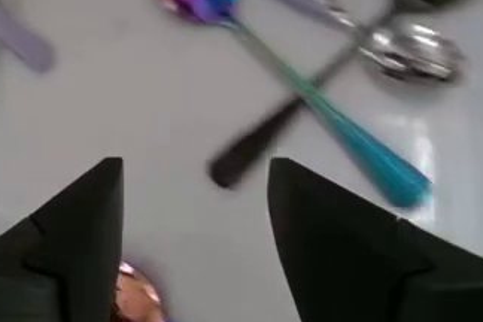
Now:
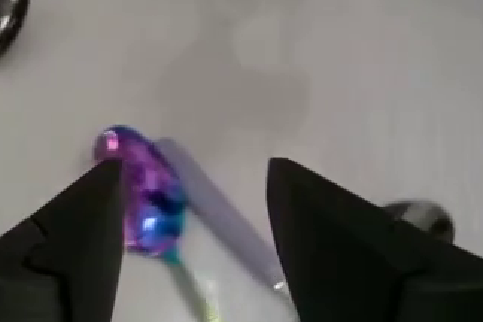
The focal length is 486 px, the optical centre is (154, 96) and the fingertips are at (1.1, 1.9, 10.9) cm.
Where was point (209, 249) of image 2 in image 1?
[267, 8]
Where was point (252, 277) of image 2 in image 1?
[311, 22]
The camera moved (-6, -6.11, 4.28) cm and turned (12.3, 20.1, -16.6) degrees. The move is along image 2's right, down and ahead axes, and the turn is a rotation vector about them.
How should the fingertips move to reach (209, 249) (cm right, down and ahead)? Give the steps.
Match in image 1: (267, 8)
Lens distortion: small
Without the rotation = (267, 8) rotated by (-12.3, -20.1, 16.6) degrees = (100, 124)
Disparity in y = 124 - 249 = -125 px
Pixels from centre = 124 - 96 = 28 px
Depth = (focal length × move down - pixels from centre × move ahead) / disparity = (486 × (-6.11) - 28 × 4.28) / (-125) = (-2969.46 - 119.84) / (-125) = -3089.3 / (-125) = 24.7 cm
Right of the camera = (x - centre x) × depth / focal length = (209 - 154) × 24.7 / 486 = 2.8 cm
Down from the camera = (y - centre y) × depth / focal length = (249 - 96) × 24.7 / 486 = 7.8 cm
Offset = (right, down, depth) - fingertips = (2.8, 7.8, 24.7) - (1.1, 1.9, 10.9) = (1.7, 5.9, 13.8) cm
Would the fingertips close on that exact spot? no
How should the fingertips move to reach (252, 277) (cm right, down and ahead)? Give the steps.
Match in image 1: (311, 22)
Lens distortion: small
Without the rotation = (311, 22) rotated by (-12.3, -20.1, 16.6) degrees = (136, 149)
Disparity in y = 149 - 277 = -128 px
Pixels from centre = 149 - 96 = 53 px
Depth = (focal length × move down - pixels from centre × move ahead) / disparity = (486 × (-6.11) - 53 × 4.28) / (-128) = (-2969.46 - 226.84) / (-128) = -3196.3 / (-128) = 25.0 cm
Right of the camera = (x - centre x) × depth / focal length = (252 - 154) × 25.0 / 486 = 5.0 cm
Down from the camera = (y - centre y) × depth / focal length = (277 - 96) × 25.0 / 486 = 9.3 cm
Offset = (right, down, depth) - fingertips = (5.0, 9.3, 25.0) - (1.1, 1.9, 10.9) = (3.9, 7.4, 14.1) cm
Would the fingertips close on that exact spot? no
